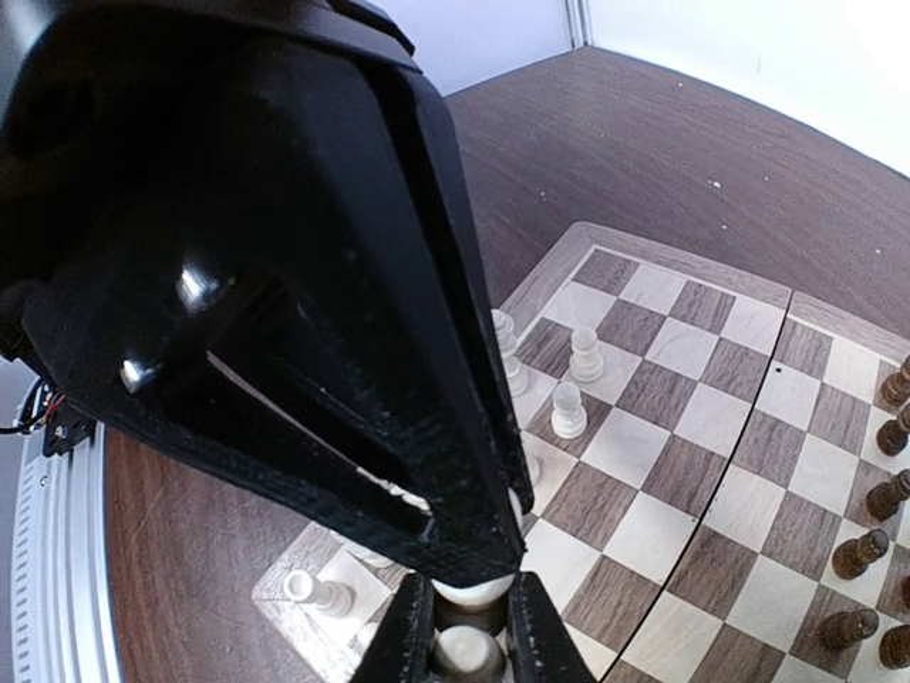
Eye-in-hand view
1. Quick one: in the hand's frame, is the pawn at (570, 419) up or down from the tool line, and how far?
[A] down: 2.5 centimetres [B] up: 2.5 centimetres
[A] down: 2.5 centimetres
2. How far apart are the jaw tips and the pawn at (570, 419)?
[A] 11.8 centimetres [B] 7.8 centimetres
[A] 11.8 centimetres
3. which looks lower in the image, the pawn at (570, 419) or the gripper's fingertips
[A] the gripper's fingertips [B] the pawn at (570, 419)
[A] the gripper's fingertips
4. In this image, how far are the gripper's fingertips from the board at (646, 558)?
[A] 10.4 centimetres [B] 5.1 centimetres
[A] 10.4 centimetres
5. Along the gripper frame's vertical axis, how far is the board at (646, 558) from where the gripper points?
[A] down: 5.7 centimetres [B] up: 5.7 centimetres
[A] down: 5.7 centimetres
